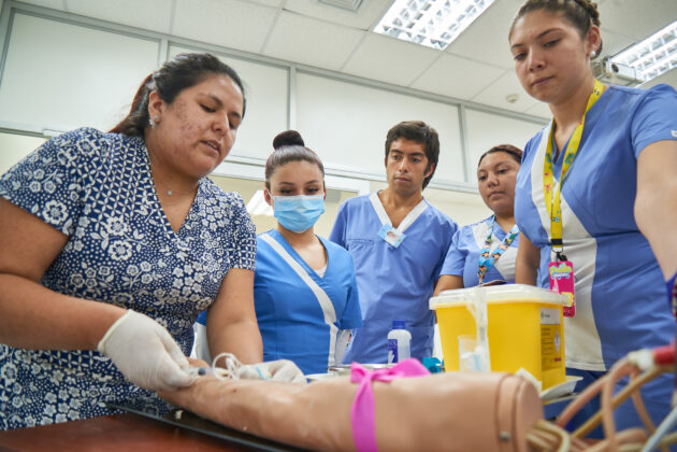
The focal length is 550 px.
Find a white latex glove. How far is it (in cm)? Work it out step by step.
Position in the image: (146, 353)
Opposite edges: (111, 325), (189, 385)
Apparent span = sqrt((189 - 111)^2 + (385 - 325)^2) = 98 px
True span: about 16.3 cm
Distance from the camera = focal length * true span / apparent span = 550 * 16.3 / 98 = 91.5 cm
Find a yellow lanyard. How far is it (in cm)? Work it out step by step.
Position in the image: (566, 164)
Opposite edges: (558, 258), (596, 80)
Apparent span = sqrt((596 - 558)^2 + (258 - 80)^2) = 182 px
True span: about 39.2 cm
Distance from the camera = focal length * true span / apparent span = 550 * 39.2 / 182 = 118.5 cm
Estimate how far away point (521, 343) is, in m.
0.934
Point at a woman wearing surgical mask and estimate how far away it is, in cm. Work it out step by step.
Position in the image: (301, 266)
Opposite edges: (288, 130), (312, 371)
Apparent span = sqrt((312 - 288)^2 + (371 - 130)^2) = 242 px
True span: about 71.2 cm
Distance from the camera = focal length * true span / apparent span = 550 * 71.2 / 242 = 161.8 cm
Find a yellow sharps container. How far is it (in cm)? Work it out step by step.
Position in the image: (507, 328)
Opposite edges: (430, 306), (563, 344)
Apparent span = sqrt((563 - 430)^2 + (344 - 306)^2) = 138 px
True span: about 24.2 cm
Distance from the camera = focal length * true span / apparent span = 550 * 24.2 / 138 = 96.4 cm
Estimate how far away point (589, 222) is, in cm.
111.4
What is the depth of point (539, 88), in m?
1.214
